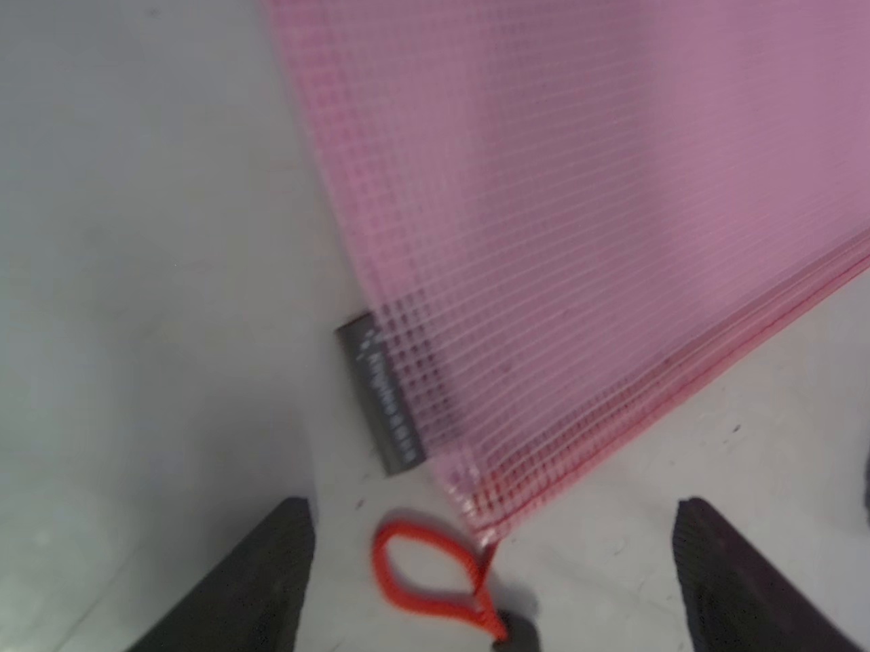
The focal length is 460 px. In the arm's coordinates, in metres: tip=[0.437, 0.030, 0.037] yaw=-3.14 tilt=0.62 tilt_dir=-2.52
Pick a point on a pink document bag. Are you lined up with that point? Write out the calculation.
Pink document bag: at (634, 148)
Where the gripper would land, going straight down: (468, 484)
Gap right in the image ≈ 0.049 m
Gap up in the image ≈ 0.077 m
Image right, in the arm's axes = (cos(yaw), sin(yaw)) = (cos(-3.14), sin(-3.14)) = (-1.000, -0.002)
Image up, in the arm's axes = (-sin(yaw), cos(yaw)) = (0.002, -1.000)
Move = gap right × image right + gap up × image up = 0.049 × (-1.000, -0.002) + 0.077 × (0.002, -1.000) = (-0.049, -0.077) m
Goal = tip + move = (0.437, 0.030) + (-0.049, -0.077) = (0.388, -0.047) m
Length of the move = √((-0.049)² + (-0.077)²) = 0.091 m
Lined up (within 0.02 m)? 0.091 ≥ 0.02, so no
